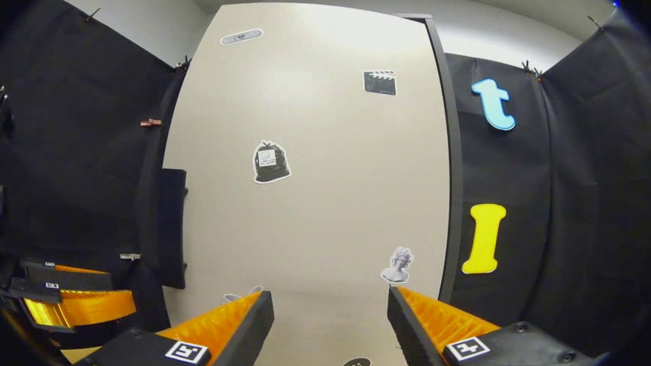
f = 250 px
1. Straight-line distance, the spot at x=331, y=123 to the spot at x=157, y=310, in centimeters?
Just about 137.2 cm.
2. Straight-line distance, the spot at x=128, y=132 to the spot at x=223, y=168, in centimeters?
Just about 101.7 cm.
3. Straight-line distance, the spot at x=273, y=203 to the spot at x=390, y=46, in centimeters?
Just about 31.4 cm.
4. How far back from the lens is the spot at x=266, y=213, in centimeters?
28.5 cm or so.
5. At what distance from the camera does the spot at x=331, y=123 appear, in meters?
0.298 m.
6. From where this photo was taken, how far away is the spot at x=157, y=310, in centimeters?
I'd estimate 89.6 cm.
